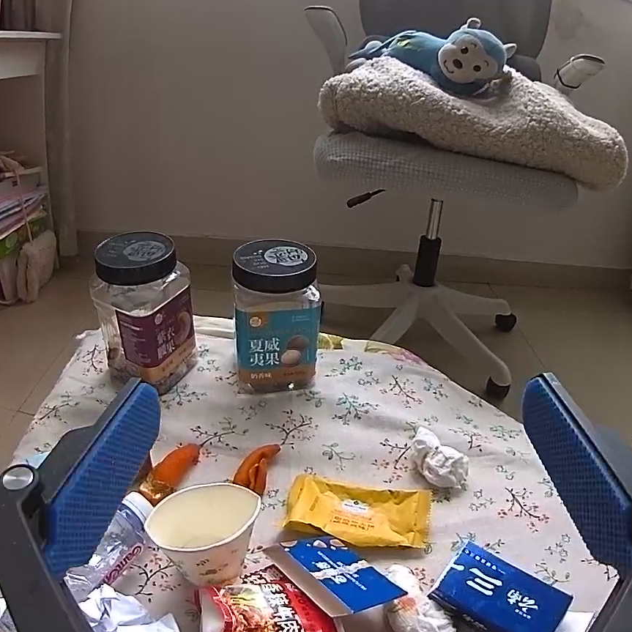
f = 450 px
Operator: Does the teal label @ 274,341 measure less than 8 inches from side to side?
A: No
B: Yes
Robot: B: Yes
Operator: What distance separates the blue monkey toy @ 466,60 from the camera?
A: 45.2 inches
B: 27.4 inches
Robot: B: 27.4 inches
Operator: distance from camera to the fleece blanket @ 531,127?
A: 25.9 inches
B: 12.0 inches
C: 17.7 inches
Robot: A: 25.9 inches
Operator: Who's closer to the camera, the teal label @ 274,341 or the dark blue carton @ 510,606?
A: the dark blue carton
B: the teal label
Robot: A: the dark blue carton
